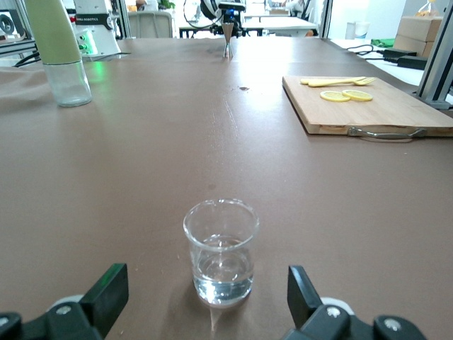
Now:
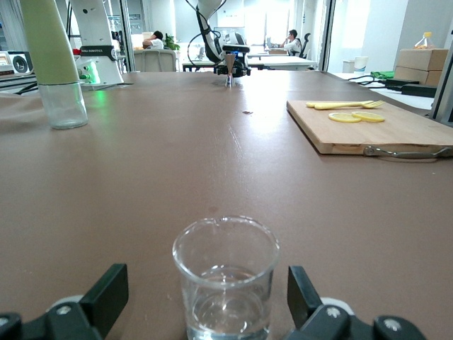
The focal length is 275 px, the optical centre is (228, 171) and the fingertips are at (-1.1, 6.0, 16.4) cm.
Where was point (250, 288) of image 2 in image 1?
[239, 250]
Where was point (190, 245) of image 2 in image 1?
[195, 220]
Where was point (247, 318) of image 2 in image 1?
[237, 271]
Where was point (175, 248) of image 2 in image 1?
[184, 224]
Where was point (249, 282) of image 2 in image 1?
[238, 246]
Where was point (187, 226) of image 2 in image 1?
[192, 206]
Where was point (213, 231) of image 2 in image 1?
[212, 209]
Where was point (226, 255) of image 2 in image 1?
[221, 226]
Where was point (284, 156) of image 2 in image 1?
[275, 136]
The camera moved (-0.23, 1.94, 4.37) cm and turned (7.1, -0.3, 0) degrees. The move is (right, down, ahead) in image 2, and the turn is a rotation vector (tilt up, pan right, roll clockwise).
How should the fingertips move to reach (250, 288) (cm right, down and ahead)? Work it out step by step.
In image 1: (239, 250)
Lens distortion: small
With the camera's turn undone = (239, 250) rotated by (-7.1, 0.3, 0) degrees = (241, 288)
Parallax in x = 241 - 250 = -9 px, too small to triangulate
Depth ~ 16.8 cm
Right of the camera = (x - centre x) * depth / focal length = (250 - 228) * 16.8 / 275 = 1.3 cm
Down from the camera = (y - centre y) * depth / focal length = (288 - 171) * 16.8 / 275 = 7.1 cm
Offset = (right, down, depth) - fingertips = (1.3, 7.1, 16.8) - (-1.1, 6.0, 16.4) = (2.4, 1.1, 0.4) cm
Is that point where the fingertips would close? maybe
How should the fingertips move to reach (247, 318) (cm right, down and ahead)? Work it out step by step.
In image 1: (237, 271)
Lens distortion: small
With the camera's turn undone = (237, 271) rotated by (-7.1, 0.3, 0) degrees = (239, 312)
Parallax in x = 239 - 247 = -8 px, too small to triangulate
Depth ~ 15.3 cm
Right of the camera = (x - centre x) * depth / focal length = (247 - 228) * 15.3 / 275 = 1.1 cm
Down from the camera = (y - centre y) * depth / focal length = (318 - 171) * 15.3 / 275 = 8.2 cm
Offset = (right, down, depth) - fingertips = (1.1, 8.2, 15.3) - (-1.1, 6.0, 16.4) = (2.2, 2.2, -1.1) cm
Is that point where the fingertips would close? no
